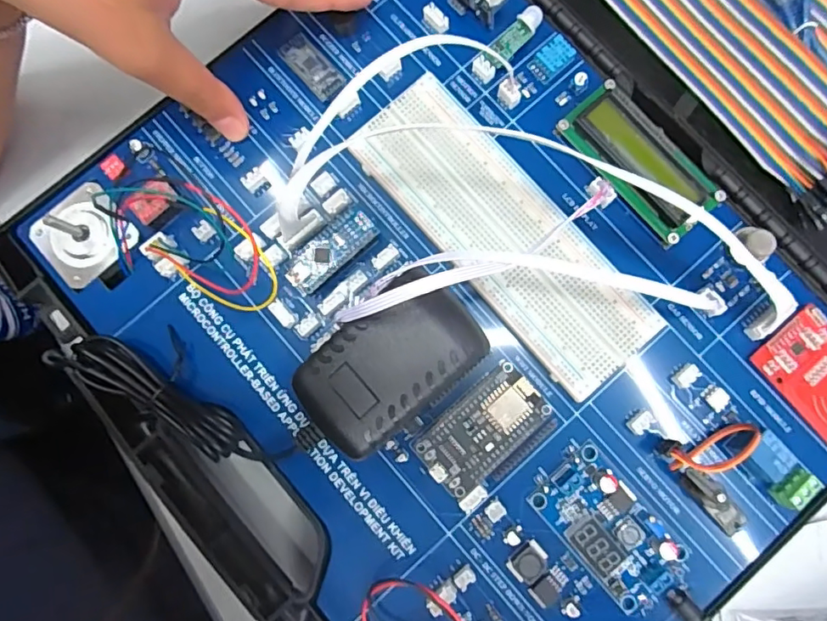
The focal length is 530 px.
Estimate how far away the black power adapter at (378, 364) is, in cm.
23.4
